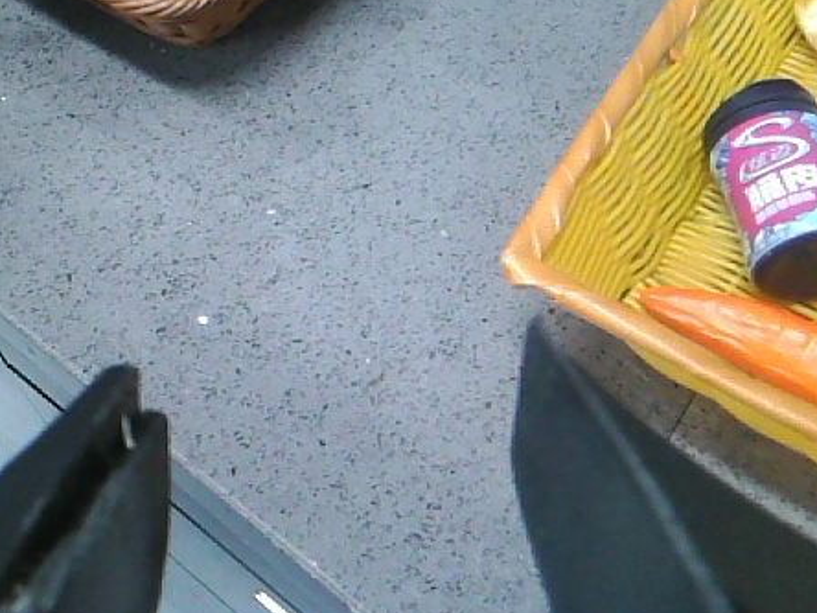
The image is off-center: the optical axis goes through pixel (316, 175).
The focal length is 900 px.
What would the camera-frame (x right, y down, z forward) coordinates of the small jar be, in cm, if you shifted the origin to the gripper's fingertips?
17.9, -0.7, 21.7
